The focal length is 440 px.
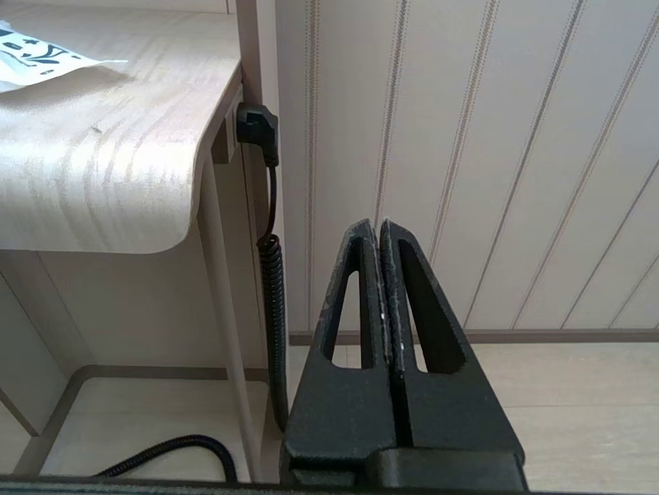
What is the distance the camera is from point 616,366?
3.411ft

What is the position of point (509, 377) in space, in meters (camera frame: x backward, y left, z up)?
(-1.023, -0.419, -0.302)

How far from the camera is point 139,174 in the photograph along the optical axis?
0.280 meters

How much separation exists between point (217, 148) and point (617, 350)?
112.2 centimetres

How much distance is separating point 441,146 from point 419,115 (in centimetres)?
7.2

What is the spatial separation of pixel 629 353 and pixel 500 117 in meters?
0.746

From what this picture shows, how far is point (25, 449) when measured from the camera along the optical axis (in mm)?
932

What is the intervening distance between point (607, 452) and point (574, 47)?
2.600 ft

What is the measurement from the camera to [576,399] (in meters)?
0.982

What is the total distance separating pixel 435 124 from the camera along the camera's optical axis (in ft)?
2.388

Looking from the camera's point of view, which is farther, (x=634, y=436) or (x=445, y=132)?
(x=634, y=436)

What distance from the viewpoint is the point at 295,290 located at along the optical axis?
0.986 metres

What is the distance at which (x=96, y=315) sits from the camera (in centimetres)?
93.9

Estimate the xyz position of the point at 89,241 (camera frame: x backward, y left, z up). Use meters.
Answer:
(-0.299, 0.161, 0.004)

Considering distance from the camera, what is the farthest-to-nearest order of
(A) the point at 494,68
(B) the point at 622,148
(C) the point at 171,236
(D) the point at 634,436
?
(D) the point at 634,436, (B) the point at 622,148, (A) the point at 494,68, (C) the point at 171,236

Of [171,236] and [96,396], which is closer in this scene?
[171,236]

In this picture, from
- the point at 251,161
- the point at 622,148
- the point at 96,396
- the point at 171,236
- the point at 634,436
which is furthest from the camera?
the point at 96,396

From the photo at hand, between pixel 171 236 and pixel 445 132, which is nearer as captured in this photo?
pixel 171 236

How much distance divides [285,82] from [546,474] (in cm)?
88.2

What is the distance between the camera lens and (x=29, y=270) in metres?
0.849

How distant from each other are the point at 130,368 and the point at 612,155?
44.19 inches

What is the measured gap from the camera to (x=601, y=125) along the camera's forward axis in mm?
732

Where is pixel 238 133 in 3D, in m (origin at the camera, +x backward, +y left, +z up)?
(-0.411, 0.084, 0.105)
